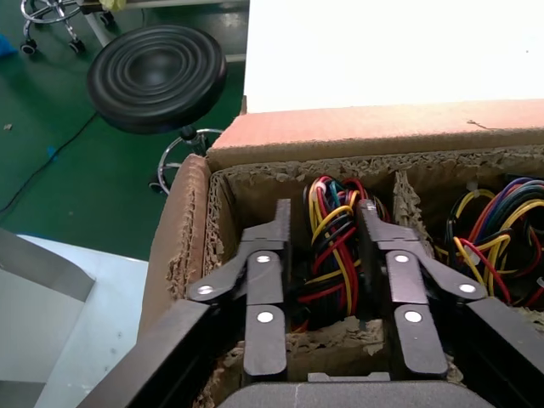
Which one is farther, camera-wise: the spot at (537, 314) or the spot at (71, 182)? Reply in plain English.
That's the spot at (71, 182).

how far away is the spot at (431, 376) from the camera in this shot
Answer in mm. Reply in plain English.
Depth: 73mm.

Checking: how far is the spot at (128, 184) from my camera right now? Answer in mm. Reply in plain English.
The camera is 1450mm from the spot at (128, 184).

I'm wondering how far the spot at (431, 376) is from the spot at (29, 43). Answer in mm. Reply in plain English.
Approximately 2320mm.

State how much farther from the camera the spot at (29, 43) is than the spot at (521, 203). Answer in mm. Reply in plain English.
1728mm.

